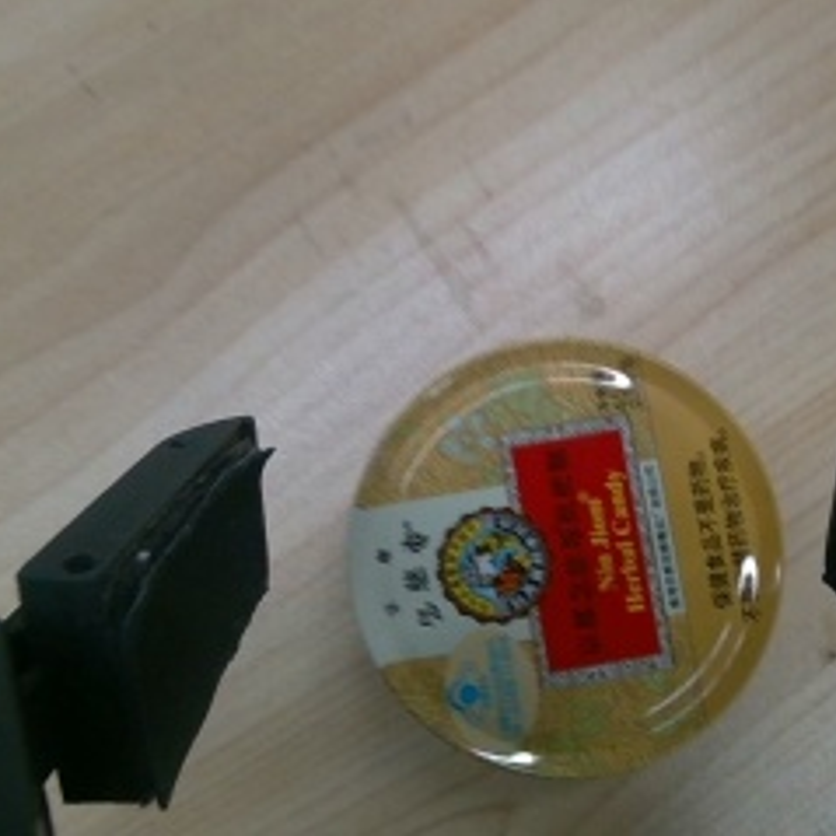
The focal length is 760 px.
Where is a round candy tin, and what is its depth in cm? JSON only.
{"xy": [568, 547], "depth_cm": 11.5}
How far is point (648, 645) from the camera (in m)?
0.113
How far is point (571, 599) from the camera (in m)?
0.114
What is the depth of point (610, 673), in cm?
11.3
